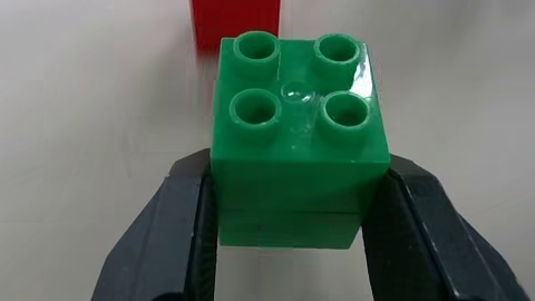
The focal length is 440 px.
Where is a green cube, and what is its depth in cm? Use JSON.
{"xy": [300, 147], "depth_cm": 8.1}
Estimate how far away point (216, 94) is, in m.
0.090
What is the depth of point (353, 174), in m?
0.082
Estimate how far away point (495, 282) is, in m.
0.061
